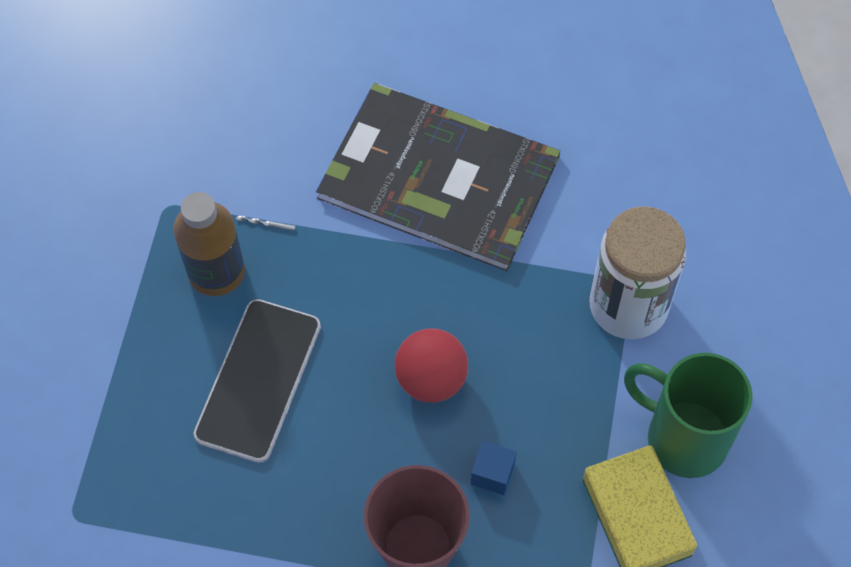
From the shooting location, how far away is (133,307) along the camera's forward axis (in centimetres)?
145.0

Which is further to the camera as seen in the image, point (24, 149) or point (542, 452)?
point (24, 149)

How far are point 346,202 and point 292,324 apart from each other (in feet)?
0.444

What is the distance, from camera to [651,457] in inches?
53.14

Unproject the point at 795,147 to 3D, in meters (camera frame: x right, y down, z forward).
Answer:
(0.368, -0.135, 1.523)

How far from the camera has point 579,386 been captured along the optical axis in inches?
55.61

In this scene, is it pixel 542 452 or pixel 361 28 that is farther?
pixel 361 28

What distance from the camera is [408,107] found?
1529 millimetres

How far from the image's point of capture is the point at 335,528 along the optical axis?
4.445 ft

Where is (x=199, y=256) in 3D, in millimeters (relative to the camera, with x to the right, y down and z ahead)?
(-204, -24, 1381)

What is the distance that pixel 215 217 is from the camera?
136.6cm

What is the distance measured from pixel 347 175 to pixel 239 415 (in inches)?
10.40

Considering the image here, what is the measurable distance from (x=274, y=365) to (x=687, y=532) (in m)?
0.402

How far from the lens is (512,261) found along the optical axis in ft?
4.821

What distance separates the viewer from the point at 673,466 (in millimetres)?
1360

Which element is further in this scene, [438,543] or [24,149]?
[24,149]

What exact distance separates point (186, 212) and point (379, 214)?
20.8 centimetres
